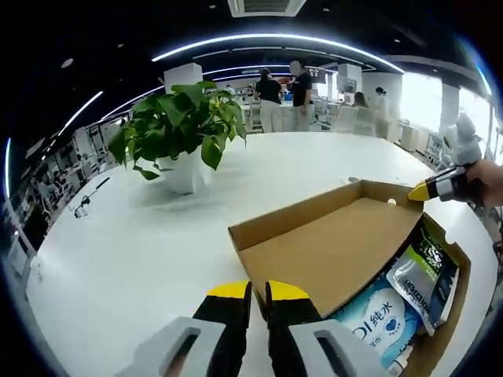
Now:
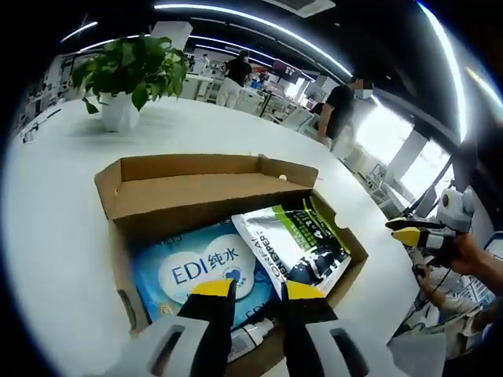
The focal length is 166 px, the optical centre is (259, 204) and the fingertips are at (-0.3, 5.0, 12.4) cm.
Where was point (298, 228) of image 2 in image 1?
[426, 260]
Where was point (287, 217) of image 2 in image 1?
[417, 253]
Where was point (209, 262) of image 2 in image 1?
[372, 322]
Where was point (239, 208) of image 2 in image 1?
[388, 265]
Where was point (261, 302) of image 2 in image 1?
[409, 336]
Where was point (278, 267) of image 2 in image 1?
[422, 305]
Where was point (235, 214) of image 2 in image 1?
[387, 271]
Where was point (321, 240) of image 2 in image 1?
[441, 263]
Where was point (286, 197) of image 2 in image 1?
[412, 234]
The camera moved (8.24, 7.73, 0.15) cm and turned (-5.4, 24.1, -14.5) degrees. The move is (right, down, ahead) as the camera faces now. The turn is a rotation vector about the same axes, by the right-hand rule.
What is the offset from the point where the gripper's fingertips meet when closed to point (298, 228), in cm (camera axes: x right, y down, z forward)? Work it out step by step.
Match in image 1: (426, 260)
Lens distortion: too large to triangulate
Depth ~ 21.3 cm
Right of the camera ~ 5.2 cm
Down from the camera ~ 3.2 cm
From the fingertips = (right, down, depth) - fingertips = (5.2, 3.2, 21.3) - (-0.3, 5.0, 12.4) = (5.5, -1.8, 8.9) cm
Is that point where the fingertips would close? no
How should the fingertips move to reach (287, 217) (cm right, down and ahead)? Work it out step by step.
Match in image 1: (417, 253)
Lens distortion: too large to triangulate
Depth ~ 22.0 cm
Right of the camera = (x - centre x) * depth / focal length = (287 - 259) * 22.0 / 166 = 3.7 cm
Down from the camera = (y - centre y) * depth / focal length = (217 - 204) * 22.0 / 166 = 1.7 cm
From the fingertips = (right, down, depth) - fingertips = (3.7, 1.7, 22.0) - (-0.3, 5.0, 12.4) = (4.0, -3.3, 9.6) cm
Is that point where the fingertips would close? no
